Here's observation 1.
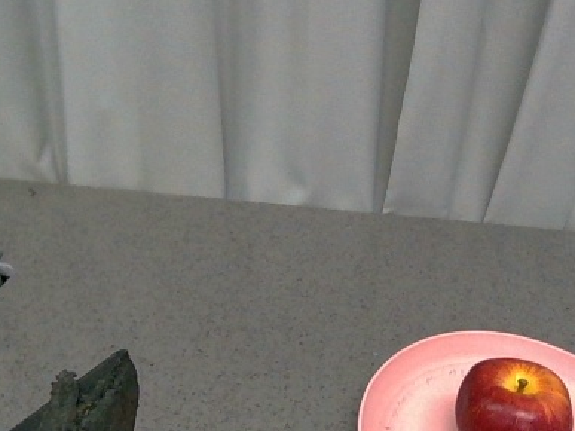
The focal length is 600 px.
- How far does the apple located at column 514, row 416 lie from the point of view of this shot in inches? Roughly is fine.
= 14
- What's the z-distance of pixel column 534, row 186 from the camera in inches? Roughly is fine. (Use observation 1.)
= 27
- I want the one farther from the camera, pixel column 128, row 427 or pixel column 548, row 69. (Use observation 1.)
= pixel column 548, row 69
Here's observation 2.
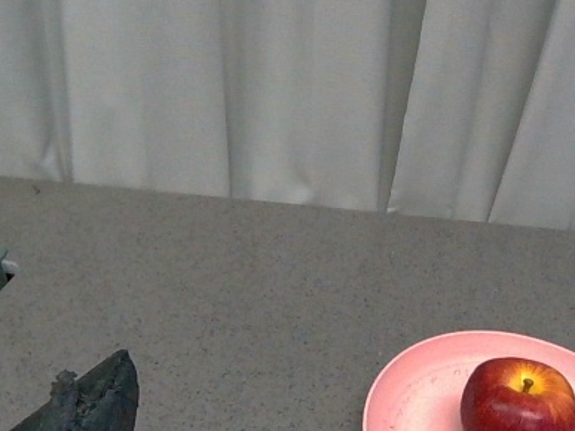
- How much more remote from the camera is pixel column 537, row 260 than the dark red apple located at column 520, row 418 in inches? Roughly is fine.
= 12
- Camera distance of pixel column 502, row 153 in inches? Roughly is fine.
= 27
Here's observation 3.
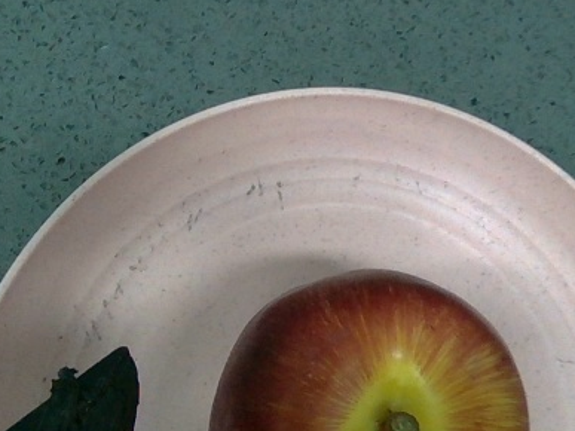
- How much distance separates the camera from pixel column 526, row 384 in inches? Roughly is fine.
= 8
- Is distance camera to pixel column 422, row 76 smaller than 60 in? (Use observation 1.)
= Yes.
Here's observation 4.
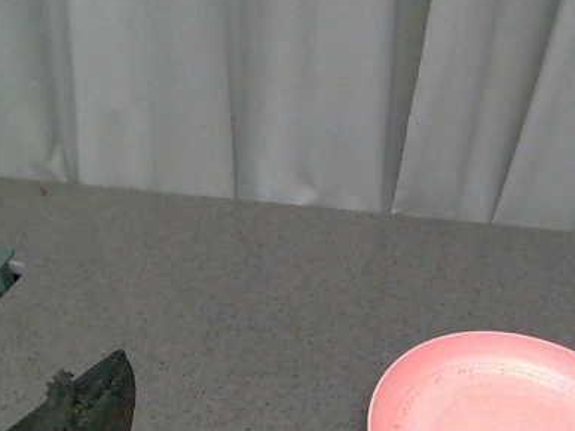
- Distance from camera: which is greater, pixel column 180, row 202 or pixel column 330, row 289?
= pixel column 180, row 202
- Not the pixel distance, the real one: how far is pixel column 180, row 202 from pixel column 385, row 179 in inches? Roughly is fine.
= 10
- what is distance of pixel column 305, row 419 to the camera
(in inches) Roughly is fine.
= 18
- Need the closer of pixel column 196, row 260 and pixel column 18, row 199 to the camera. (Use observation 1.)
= pixel column 196, row 260
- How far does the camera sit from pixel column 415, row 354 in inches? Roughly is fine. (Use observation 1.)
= 19
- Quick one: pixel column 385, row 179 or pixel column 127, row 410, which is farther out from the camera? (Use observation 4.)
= pixel column 385, row 179
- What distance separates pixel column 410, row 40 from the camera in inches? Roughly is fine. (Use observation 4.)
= 26
